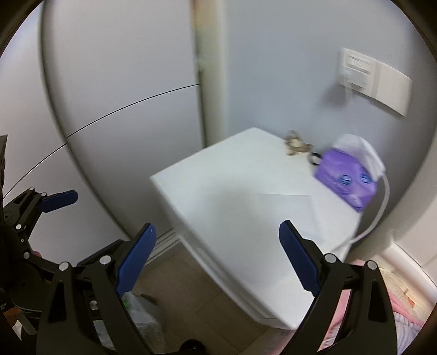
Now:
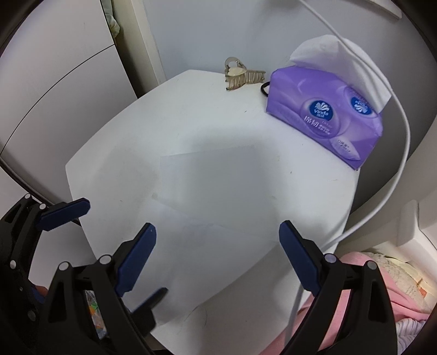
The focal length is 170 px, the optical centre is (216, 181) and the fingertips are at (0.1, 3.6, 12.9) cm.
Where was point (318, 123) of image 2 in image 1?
[342, 186]
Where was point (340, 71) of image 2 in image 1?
[358, 157]
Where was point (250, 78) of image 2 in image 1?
[304, 149]
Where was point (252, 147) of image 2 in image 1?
[308, 196]
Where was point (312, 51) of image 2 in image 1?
[347, 144]
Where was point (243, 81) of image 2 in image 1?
[299, 150]
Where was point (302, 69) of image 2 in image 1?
[339, 153]
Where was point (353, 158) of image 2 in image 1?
[358, 206]
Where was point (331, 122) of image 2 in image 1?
[349, 186]
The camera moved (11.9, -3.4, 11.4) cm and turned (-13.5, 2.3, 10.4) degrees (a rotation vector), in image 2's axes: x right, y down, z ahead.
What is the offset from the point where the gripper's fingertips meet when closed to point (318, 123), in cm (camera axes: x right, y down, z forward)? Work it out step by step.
Same point in image 1: (342, 186)
Lens distortion: too large to triangulate
Estimated depth ≈ 14.7 cm
Right of the camera ≈ 10.6 cm
Down from the camera ≈ -6.1 cm
Offset = (right, down, depth) - fingertips = (10.6, -6.1, 14.7) - (0.1, 3.6, 12.9) = (10.5, -9.7, 1.8) cm
Between the fingers? no
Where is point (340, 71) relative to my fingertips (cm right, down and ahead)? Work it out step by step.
Same point in image 1: (358, 157)
Lens distortion: too large to triangulate
Estimated depth ≈ 11.0 cm
Right of the camera ≈ 12.7 cm
Down from the camera ≈ -11.3 cm
Offset = (right, down, depth) - fingertips = (12.7, -11.3, 11.0) - (0.1, 3.6, 12.9) = (12.6, -14.9, -1.9) cm
Between the fingers? no
